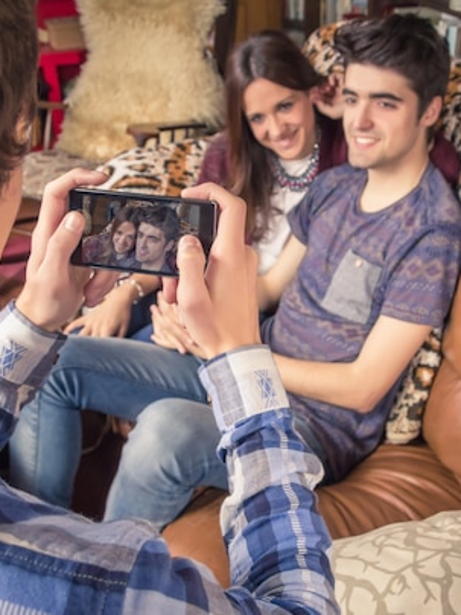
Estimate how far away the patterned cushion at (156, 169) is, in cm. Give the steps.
Opposite edges: (102, 167), (207, 149)
True span ≈ 31.6 cm
Span in pixels = √((207 − 102)² + (167 − 149)²) = 107 px
Focal length ≈ 790 px
Depth = focal length × true span / span in pixels = 790 × 31.6 / 107 = 233.3 cm
